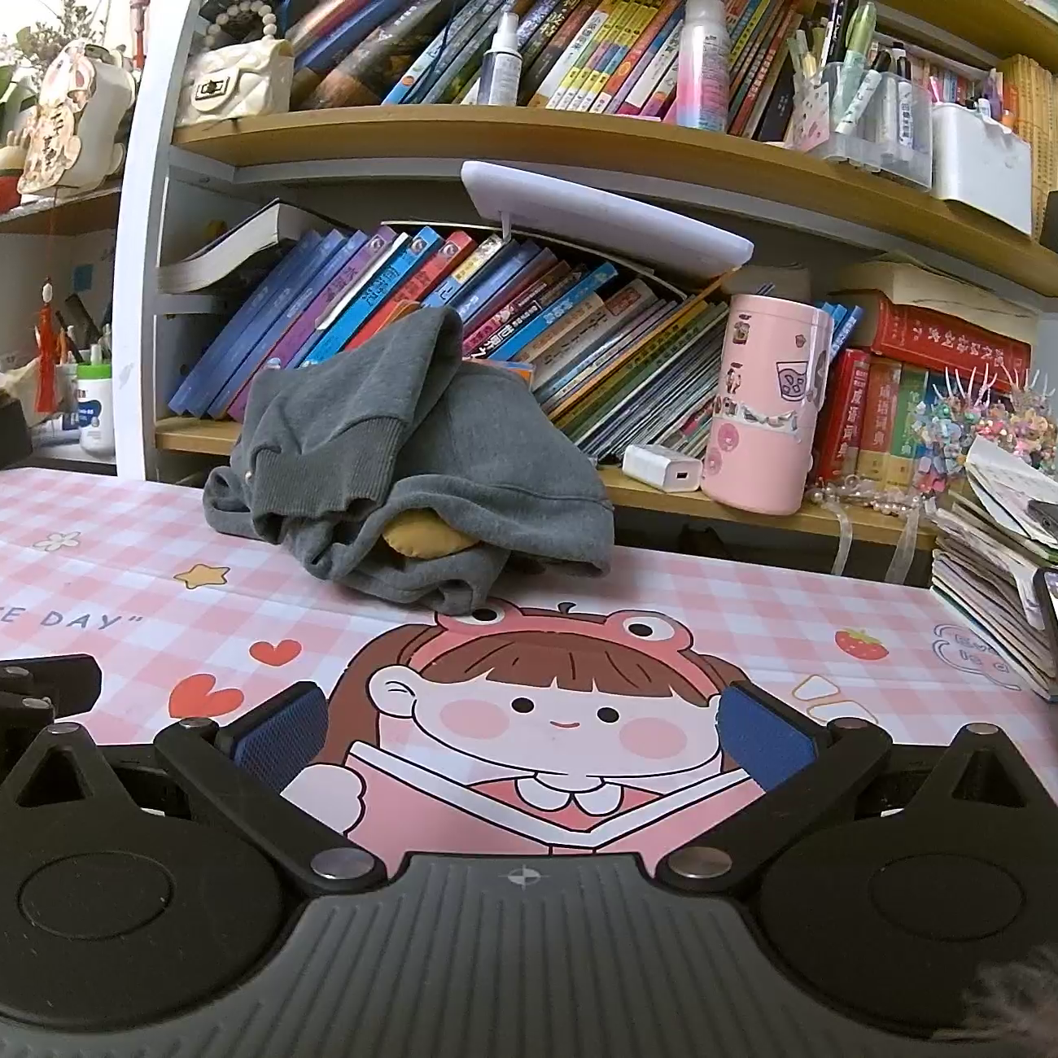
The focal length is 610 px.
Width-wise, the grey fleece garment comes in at 184 millimeters.
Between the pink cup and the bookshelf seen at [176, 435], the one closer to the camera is the pink cup.
